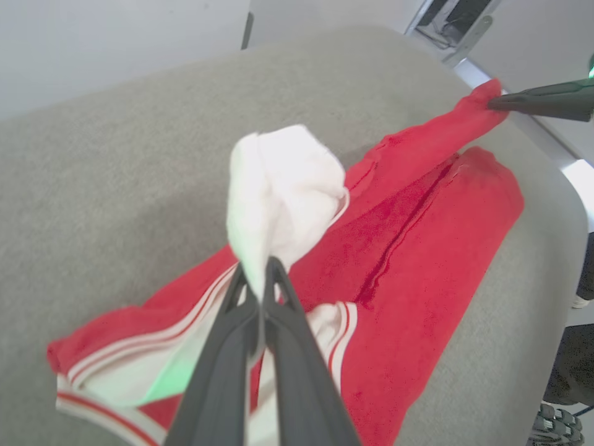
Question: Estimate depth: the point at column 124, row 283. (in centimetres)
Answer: 19.0cm

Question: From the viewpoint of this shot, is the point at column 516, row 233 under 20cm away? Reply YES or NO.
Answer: NO

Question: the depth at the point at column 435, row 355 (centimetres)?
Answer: 24.8cm

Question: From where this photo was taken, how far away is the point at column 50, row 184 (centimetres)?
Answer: 21.1cm

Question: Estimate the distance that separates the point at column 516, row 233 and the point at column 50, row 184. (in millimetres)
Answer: 482mm

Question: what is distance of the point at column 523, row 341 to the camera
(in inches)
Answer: 11.9in

